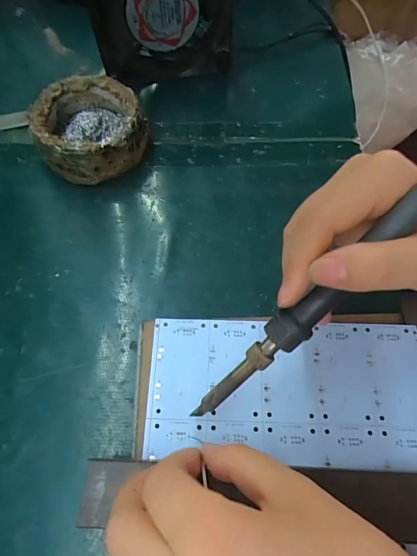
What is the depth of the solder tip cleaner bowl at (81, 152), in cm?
29.8
